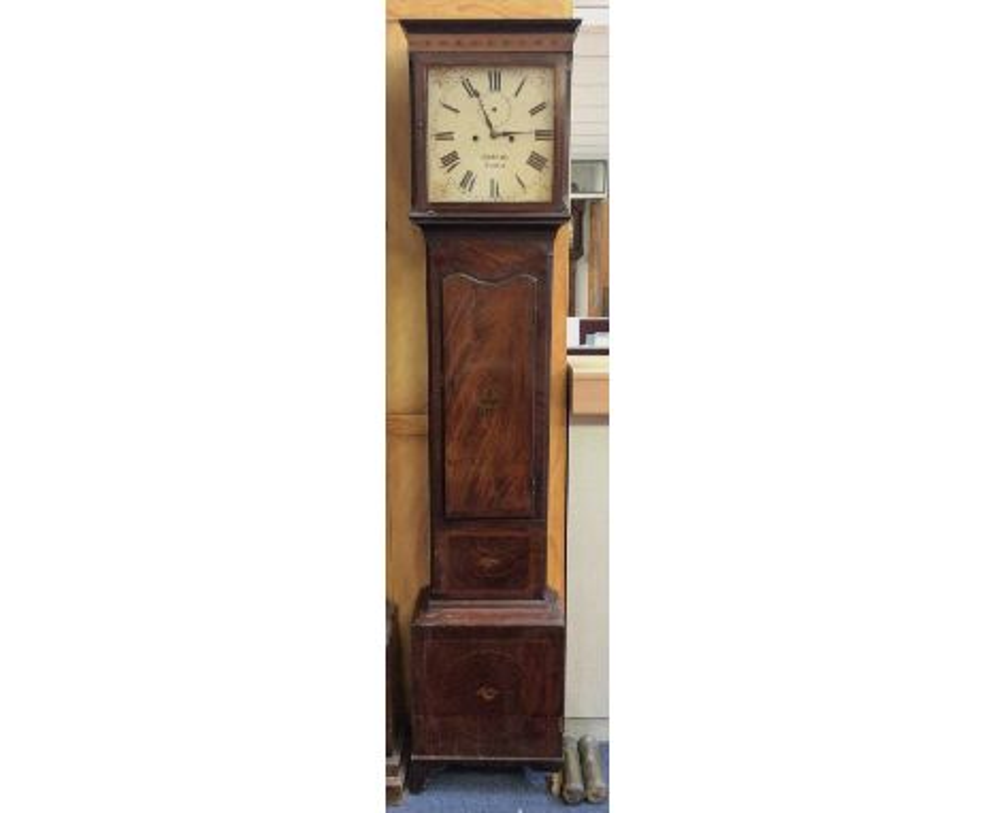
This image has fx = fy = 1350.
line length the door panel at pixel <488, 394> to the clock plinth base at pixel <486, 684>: 0.79 m
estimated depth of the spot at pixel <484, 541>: 3.72 m
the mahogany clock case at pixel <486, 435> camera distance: 3.66 m
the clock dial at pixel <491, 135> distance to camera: 3.61 m
